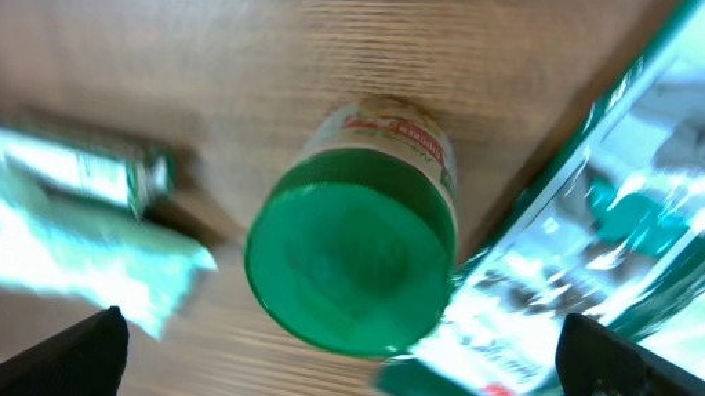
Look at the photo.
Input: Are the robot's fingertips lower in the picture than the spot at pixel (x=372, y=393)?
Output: no
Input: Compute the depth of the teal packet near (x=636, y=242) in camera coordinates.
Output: 7.1 inches
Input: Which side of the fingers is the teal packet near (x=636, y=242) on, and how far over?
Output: right: 4.7 inches
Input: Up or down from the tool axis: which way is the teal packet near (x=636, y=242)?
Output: down
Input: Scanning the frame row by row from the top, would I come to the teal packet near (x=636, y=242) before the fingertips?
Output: yes
